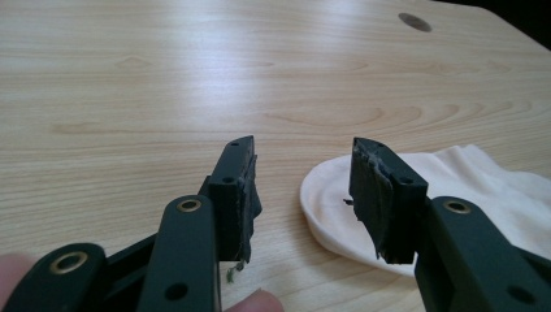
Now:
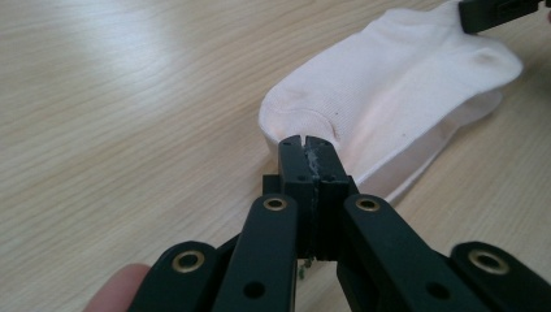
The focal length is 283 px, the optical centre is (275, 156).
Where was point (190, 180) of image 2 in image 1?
out of view
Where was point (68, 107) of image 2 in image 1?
[278, 295]
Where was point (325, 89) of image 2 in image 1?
out of view
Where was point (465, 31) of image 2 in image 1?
out of view
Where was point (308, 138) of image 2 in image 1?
moved
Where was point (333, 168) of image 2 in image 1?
on the gripper
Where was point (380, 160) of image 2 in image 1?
out of view
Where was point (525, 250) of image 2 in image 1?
out of view
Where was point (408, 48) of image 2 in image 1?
out of view
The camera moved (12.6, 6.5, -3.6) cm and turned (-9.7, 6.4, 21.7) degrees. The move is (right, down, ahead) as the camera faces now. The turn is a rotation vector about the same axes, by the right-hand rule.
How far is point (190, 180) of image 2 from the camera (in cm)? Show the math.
Match in image 1: out of view, so can't triangulate
Depth by eye ~ 14.6 cm
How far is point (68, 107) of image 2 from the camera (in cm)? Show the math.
Match in image 1: (278, 295)
Lens distortion: small
Corrected for the turn = (278, 295) rotated by (9.7, -6.4, -21.7) degrees = (287, 236)
Shift in x = 287 - 68 = 219 px
Pixels from centre = 287 - 275 = 12 px
Depth = (focal length * move right - pixels from centre * move ahead) / shift = (283 * 12.6 - 12 * (-3.6)) / 219 = (3565.8 - (-43.2)) / 219 = 3609 / 219 = 16.5 cm
